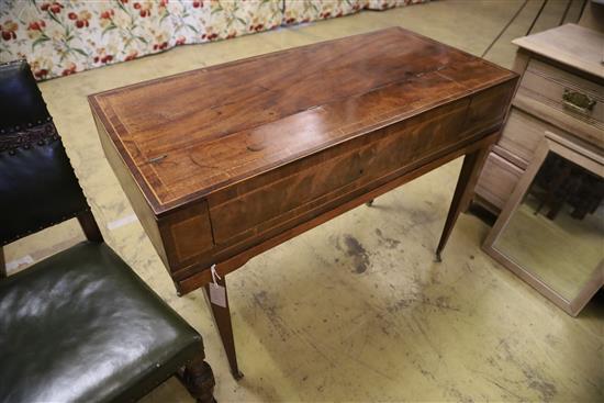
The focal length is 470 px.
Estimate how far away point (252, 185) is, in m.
0.996
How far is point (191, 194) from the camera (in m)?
0.941
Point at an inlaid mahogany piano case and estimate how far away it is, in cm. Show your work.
Location: (290, 140)
Edges: (122, 186), (514, 77)
Size in pixels = sqrt((514 - 122)^2 + (186 - 77)^2) = 407 px
Real size: about 99.8 cm
Depth = focal length * real size / size in pixels = 470 * 99.8 / 407 = 115.2 cm
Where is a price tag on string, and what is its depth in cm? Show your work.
Location: (216, 290)
Edges: (212, 265), (220, 305)
Size in pixels = sqrt((220 - 212)^2 + (305 - 265)^2) = 41 px
Real size: about 9.9 cm
Depth = focal length * real size / size in pixels = 470 * 9.9 / 41 = 113.5 cm
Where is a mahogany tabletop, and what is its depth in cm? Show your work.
Location: (277, 110)
Edges: (115, 146), (507, 70)
Size in pixels = sqrt((507 - 115)^2 + (146 - 70)^2) = 399 px
Real size: about 102.3 cm
Depth = focal length * real size / size in pixels = 470 * 102.3 / 399 = 120.5 cm
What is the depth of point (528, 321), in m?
1.652
